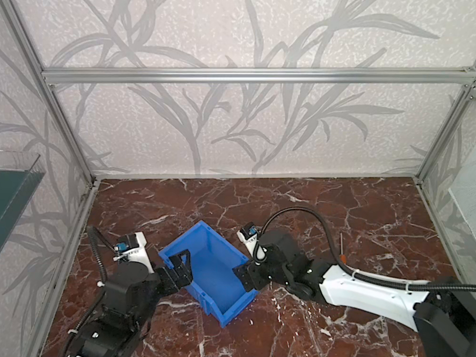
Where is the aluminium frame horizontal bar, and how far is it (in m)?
(444, 75), 0.956 m
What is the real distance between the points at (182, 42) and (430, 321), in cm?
84.2
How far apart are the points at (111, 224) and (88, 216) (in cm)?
8.4
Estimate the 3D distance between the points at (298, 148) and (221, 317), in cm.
63.4
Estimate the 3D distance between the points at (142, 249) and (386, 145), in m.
0.903
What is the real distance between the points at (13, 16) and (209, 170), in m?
0.683
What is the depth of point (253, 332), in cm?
89.0
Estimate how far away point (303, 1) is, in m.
0.845
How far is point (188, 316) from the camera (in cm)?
91.5
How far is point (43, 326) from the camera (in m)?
0.927
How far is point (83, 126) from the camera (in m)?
1.107
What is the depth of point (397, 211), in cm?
114.3
